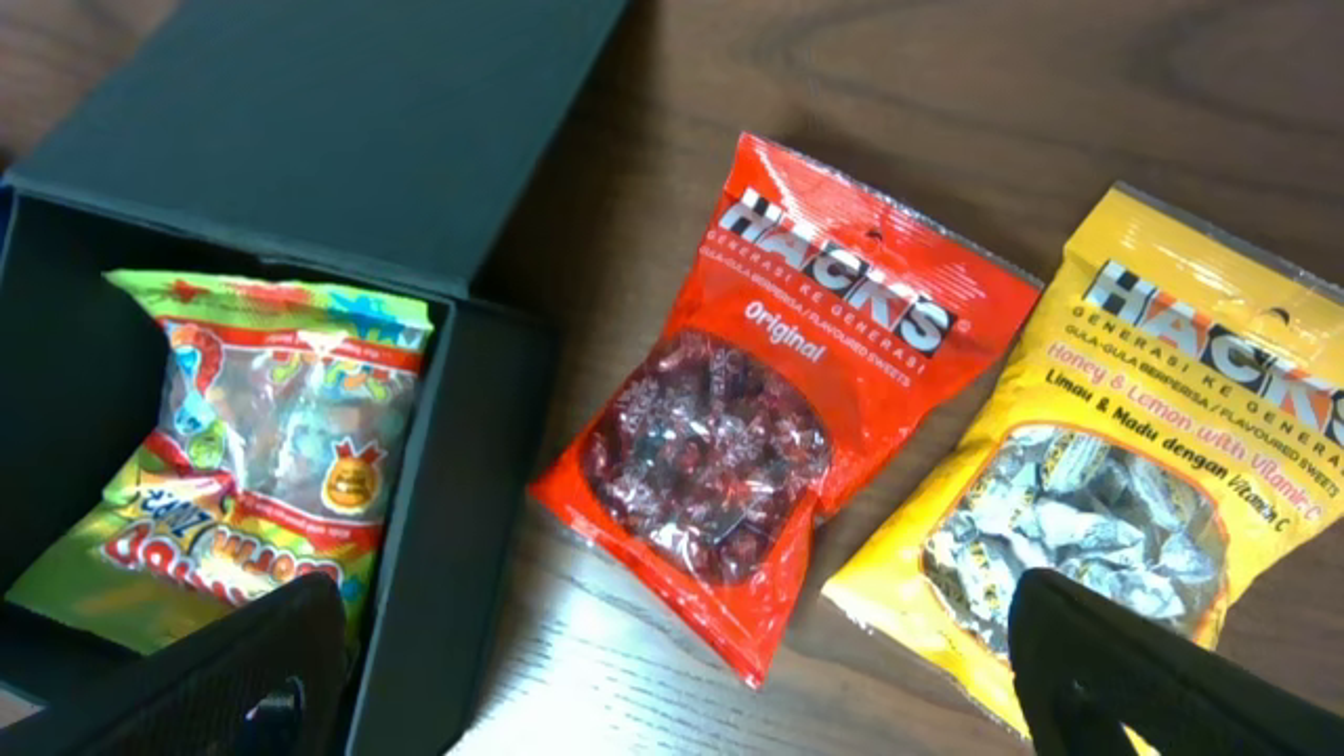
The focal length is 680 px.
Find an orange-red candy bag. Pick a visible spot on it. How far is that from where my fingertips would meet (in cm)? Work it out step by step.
Where the fingertips would meet: pixel (664, 625), depth ≈ 9.5 cm
Orange-red candy bag: pixel (847, 313), depth ≈ 23.1 cm
Forward = object depth − fingertip depth = 23.1 − 9.5 = 13.6 cm
Right of the fingertips ≈ 6.2 cm
Down from the fingertips ≈ -5.5 cm
Distance = √(forward² + right² + down²) = √(13.6² + 6.2² + (-5.5)²) = 15.9 cm
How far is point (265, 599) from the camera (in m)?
0.083
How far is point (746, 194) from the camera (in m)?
0.254
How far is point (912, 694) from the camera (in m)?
0.247
